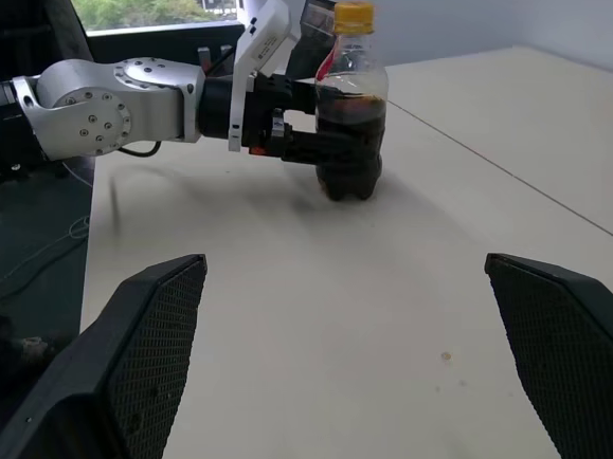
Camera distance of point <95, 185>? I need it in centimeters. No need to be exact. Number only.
41
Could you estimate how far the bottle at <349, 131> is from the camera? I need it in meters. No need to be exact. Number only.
0.33
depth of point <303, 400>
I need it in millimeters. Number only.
220
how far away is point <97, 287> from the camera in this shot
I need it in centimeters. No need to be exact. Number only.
30
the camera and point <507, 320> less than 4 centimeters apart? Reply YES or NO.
NO.
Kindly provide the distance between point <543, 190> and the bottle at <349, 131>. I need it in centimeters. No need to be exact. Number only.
19
